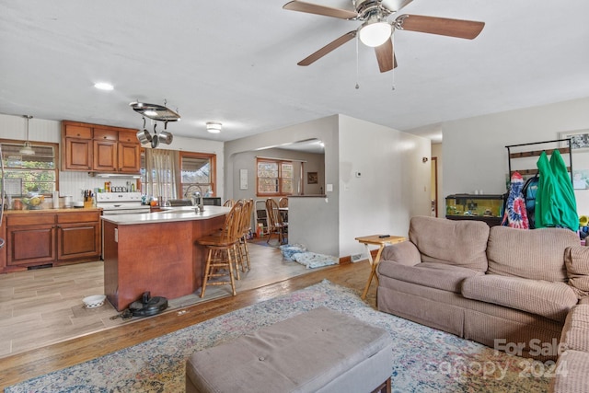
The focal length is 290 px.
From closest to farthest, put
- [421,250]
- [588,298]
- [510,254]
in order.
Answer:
[588,298], [510,254], [421,250]

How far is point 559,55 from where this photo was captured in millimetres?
2701

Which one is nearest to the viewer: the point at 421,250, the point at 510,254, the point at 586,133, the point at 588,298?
the point at 588,298

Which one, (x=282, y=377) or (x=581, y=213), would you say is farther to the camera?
(x=581, y=213)

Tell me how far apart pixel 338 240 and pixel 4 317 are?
3.95 metres

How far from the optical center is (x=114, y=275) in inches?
114

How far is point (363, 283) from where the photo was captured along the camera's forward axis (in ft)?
12.2

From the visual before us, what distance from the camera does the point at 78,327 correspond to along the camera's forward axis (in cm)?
251

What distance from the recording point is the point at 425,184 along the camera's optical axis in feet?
22.4

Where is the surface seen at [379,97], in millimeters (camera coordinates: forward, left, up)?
(3836, -1118, 1306)

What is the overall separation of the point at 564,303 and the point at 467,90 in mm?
2665

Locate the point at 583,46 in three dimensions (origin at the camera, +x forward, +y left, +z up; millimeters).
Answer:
(2541, -2519, 1306)

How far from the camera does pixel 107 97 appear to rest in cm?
372

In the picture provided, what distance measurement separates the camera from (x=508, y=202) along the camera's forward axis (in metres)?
4.00

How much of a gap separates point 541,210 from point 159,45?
4.60 m

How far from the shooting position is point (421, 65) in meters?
2.89

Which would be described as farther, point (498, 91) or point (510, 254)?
point (498, 91)

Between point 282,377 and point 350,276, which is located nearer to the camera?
point 282,377

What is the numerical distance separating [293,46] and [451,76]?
1.85m

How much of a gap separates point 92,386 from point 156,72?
2.71 m

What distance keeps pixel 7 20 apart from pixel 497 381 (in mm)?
4075

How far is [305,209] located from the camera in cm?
533

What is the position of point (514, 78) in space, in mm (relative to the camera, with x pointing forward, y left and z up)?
(3213, -2425, 1296)
